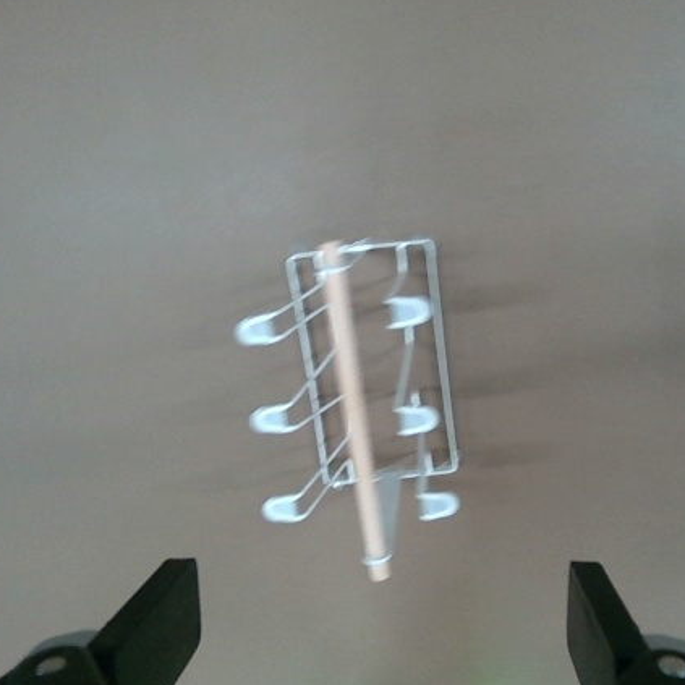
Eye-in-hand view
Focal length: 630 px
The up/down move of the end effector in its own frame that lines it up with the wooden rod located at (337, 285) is 90 millimetres up.
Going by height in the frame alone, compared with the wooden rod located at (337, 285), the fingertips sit lower.
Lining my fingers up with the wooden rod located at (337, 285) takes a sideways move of 46 millimetres to the left.
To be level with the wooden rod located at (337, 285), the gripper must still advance 258 millimetres.
